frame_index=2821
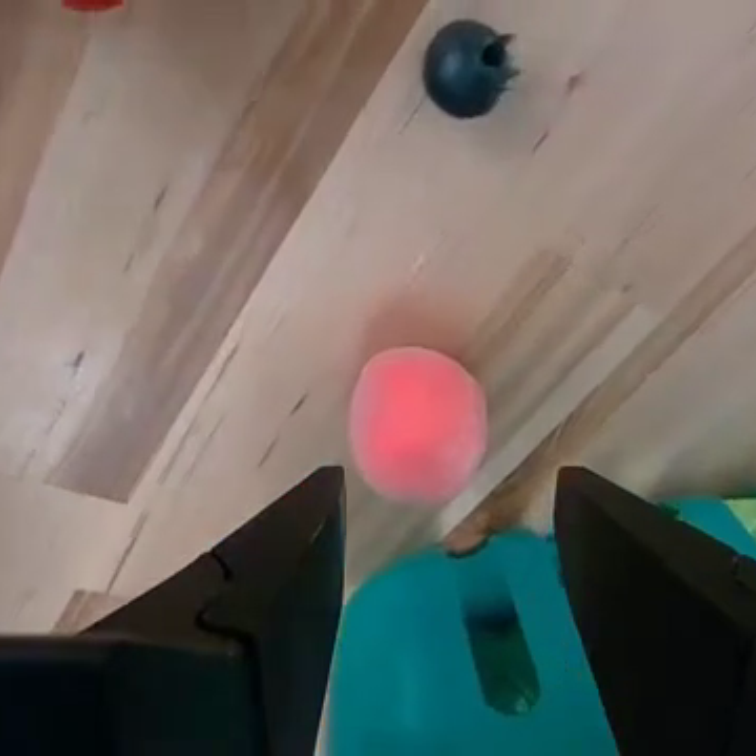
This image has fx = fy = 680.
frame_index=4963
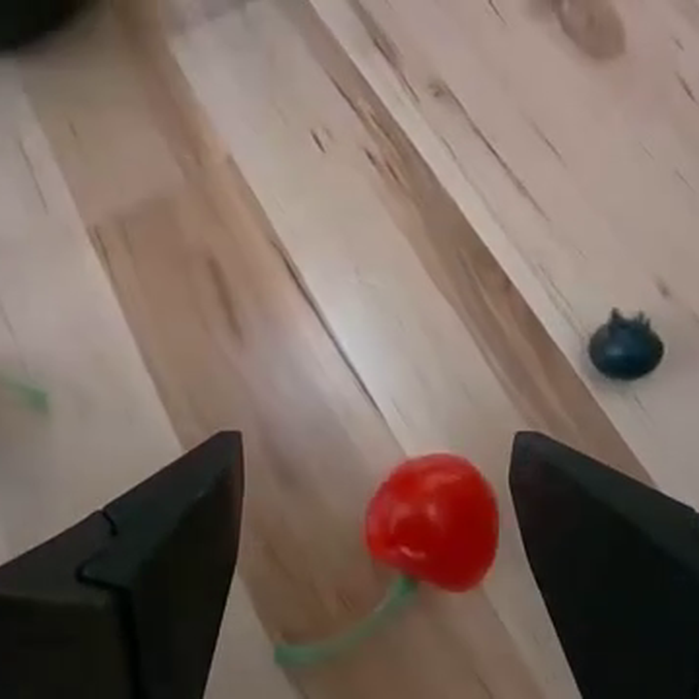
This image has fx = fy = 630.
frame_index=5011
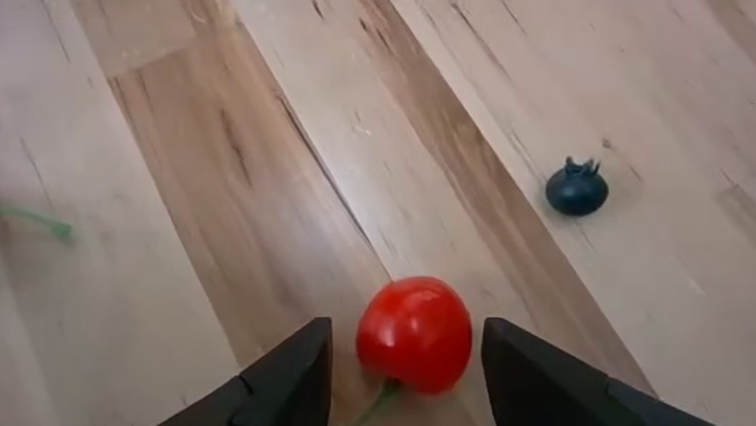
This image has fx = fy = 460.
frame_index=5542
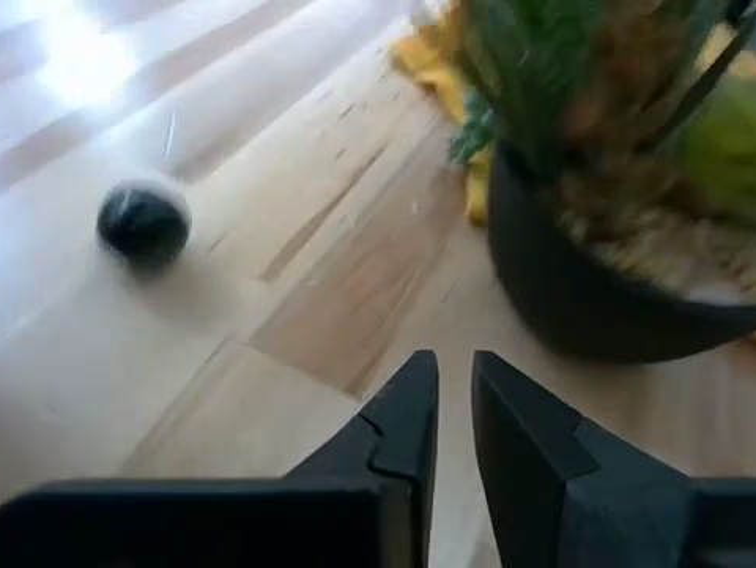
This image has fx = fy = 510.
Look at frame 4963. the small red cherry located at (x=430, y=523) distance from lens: 11.8 centimeters
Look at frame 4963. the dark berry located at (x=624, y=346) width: 1.5 centimeters
